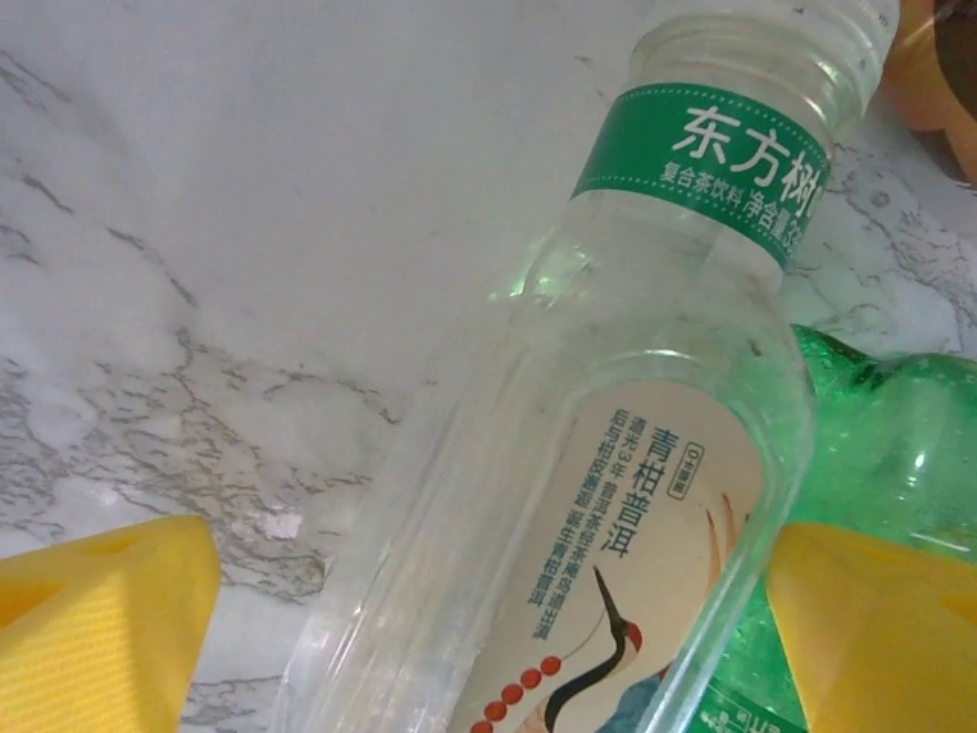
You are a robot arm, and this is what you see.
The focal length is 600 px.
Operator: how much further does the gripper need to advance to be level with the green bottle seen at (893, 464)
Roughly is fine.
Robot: Approximately 0.01 m.
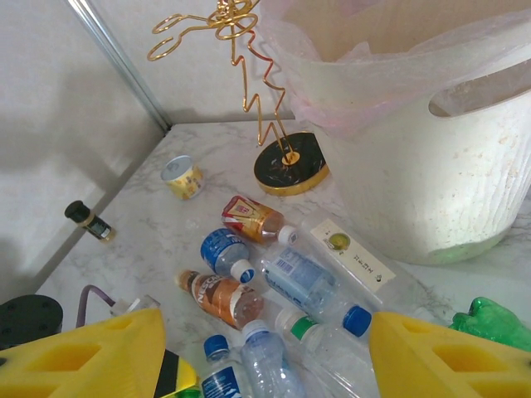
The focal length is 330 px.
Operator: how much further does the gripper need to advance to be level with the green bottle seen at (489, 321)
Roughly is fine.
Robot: Approximately 0.16 m.
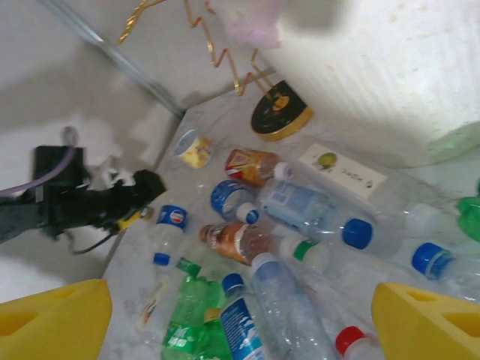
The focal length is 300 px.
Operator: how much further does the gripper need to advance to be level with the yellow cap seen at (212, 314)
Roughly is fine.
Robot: Approximately 0.21 m.
